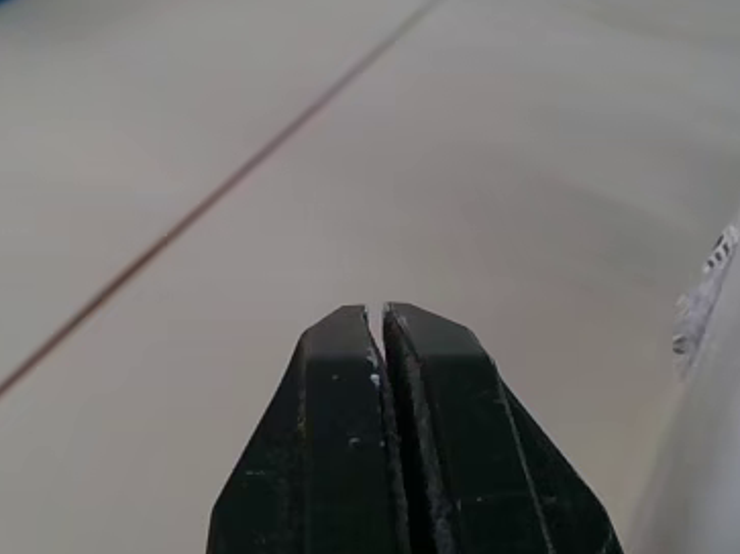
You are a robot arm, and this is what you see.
Operator: Judging from the image, how far is the spot at pixel (x=331, y=326) from the spot at pixel (x=176, y=204), in inches?
Robot: 6.0
Operator: I want to know how far the spot at pixel (x=235, y=145) is from the camera. In inches, please.
Robot: 10.2
Operator: I'm trying to figure out how much farther back the spot at pixel (x=476, y=5) is than the spot at pixel (x=176, y=204). Any idea, in inches?
Robot: 6.9
Operator: Need to know the nearer one: the spot at pixel (x=512, y=465) or the spot at pixel (x=331, y=326).
Robot: spot at pixel (x=512, y=465)
Operator: How far is the spot at pixel (x=449, y=479) from where the picture was taken, in inches?
Robot: 2.5
Operator: I'm wondering how far the spot at pixel (x=449, y=479) is from the spot at pixel (x=235, y=145). In inches, please.
Robot: 8.2
Operator: What distance separates the spot at pixel (x=259, y=432) from the camera, in inches?
Robot: 2.8
